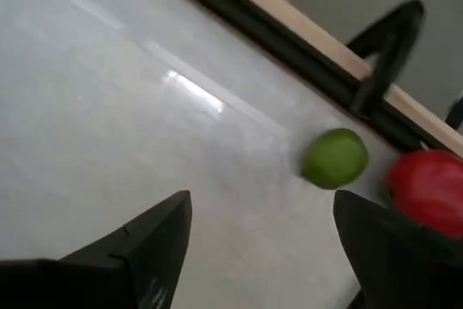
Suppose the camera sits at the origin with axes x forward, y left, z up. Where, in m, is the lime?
(0.215, -0.075, -0.002)
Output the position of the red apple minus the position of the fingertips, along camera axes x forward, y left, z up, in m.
(0.079, -0.126, -0.006)
